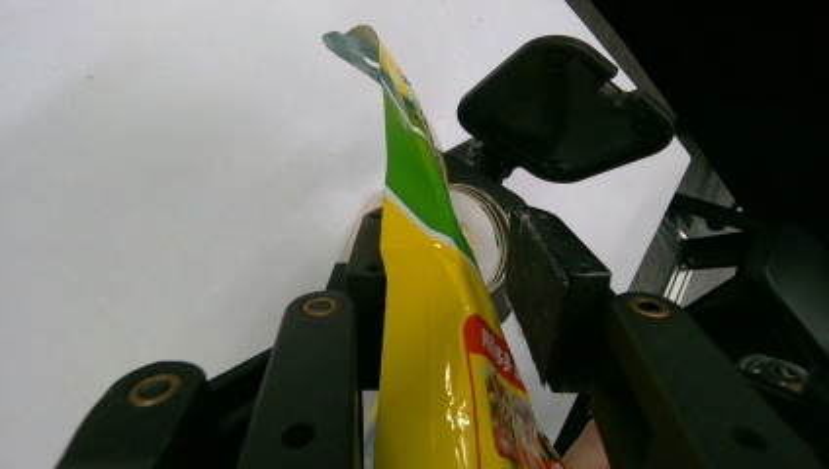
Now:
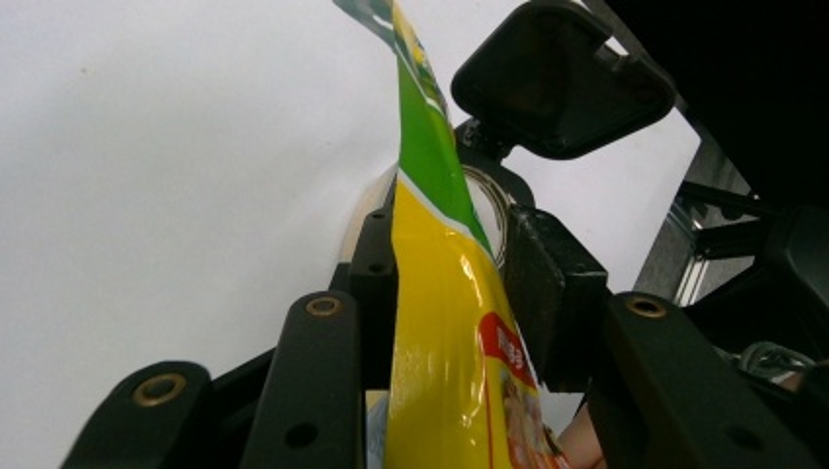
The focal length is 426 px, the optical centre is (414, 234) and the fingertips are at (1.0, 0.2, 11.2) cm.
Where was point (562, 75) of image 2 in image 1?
[566, 106]
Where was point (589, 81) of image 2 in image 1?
[591, 112]
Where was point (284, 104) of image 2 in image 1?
[288, 116]
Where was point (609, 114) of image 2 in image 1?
[609, 144]
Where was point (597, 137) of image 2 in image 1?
[596, 164]
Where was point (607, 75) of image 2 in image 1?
[609, 108]
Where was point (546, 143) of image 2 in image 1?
[546, 166]
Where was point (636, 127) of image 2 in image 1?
[635, 158]
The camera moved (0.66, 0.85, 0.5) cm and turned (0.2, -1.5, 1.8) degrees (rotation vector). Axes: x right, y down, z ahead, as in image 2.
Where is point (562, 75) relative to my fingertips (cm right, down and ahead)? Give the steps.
Same point in image 1: (566, 106)
Lens distortion: small
Corrected for the turn = (566, 106) rotated by (-0.2, 1.5, -1.8) degrees = (574, 101)
Shift in y = 101 − 75 = 26 px
Pixels from centre = 101 − 234 = -133 px
Depth = (focal length × move down − pixels from centre × move ahead) ÷ shift = (426 × 0.85 − (-133) × 0.5) ÷ 26 = (362.1 − (-66.5)) ÷ 26 = 428.6 ÷ 26 = 16.5 cm
Right of the camera = (x − centre x) × depth ÷ focal length = (562 − 414) × 16.5 ÷ 426 = 5.7 cm
Down from the camera = (y − centre y) × depth ÷ focal length = (75 − 234) × 16.5 ÷ 426 = -6.2 cm
Offset = (right, down, depth) − fingertips = (5.7, -6.2, 16.5) − (1.0, 0.2, 11.2) = (4.7, -6.4, 5.3) cm
Would the fingertips close on that exact spot? no
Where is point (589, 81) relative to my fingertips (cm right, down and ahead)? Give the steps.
Same point in image 1: (591, 112)
Lens distortion: small
Corrected for the turn = (591, 112) rotated by (-0.2, 1.5, -1.8) degrees = (600, 107)
Shift in y = 107 − 81 = 26 px
Pixels from centre = 107 − 234 = -127 px
Depth = (focal length × move down − pixels from centre × move ahead) ÷ shift = (426 × 0.85 − (-127) × 0.5) ÷ 26 = (362.1 − (-63.5)) ÷ 26 = 425.6 ÷ 26 = 16.4 cm
Right of the camera = (x − centre x) × depth ÷ focal length = (589 − 414) × 16.4 ÷ 426 = 6.7 cm
Down from the camera = (y − centre y) × depth ÷ focal length = (81 − 234) × 16.4 ÷ 426 = -5.9 cm
Offset = (right, down, depth) − fingertips = (6.7, -5.9, 16.4) − (1.0, 0.2, 11.2) = (5.7, -6.1, 5.2) cm
Would the fingertips close on that exact spot? no
